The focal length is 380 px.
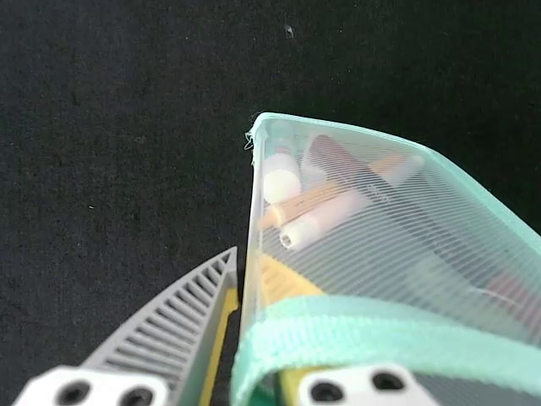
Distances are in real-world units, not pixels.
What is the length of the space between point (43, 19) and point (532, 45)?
0.893 feet

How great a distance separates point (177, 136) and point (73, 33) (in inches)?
3.08

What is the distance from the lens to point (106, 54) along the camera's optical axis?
21.6 centimetres

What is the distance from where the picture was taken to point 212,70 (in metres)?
0.218

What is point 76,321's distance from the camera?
26.1 centimetres

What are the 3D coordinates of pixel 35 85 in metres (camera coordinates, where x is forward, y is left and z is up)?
(0.220, 0.129, 0.065)

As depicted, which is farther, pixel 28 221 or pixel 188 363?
pixel 28 221

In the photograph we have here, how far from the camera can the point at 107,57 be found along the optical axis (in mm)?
217

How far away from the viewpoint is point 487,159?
0.767 ft

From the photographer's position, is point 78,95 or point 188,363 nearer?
point 188,363

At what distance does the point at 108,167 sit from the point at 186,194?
49 mm

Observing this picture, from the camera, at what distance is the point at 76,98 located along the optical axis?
0.222 m

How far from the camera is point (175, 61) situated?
21.7 cm

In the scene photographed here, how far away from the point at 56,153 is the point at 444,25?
9.20 inches

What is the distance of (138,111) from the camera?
0.735 feet

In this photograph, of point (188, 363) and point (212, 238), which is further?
point (212, 238)

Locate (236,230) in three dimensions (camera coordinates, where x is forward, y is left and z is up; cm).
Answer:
(24.4, 1.6, -2.1)

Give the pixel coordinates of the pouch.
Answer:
(380, 255)
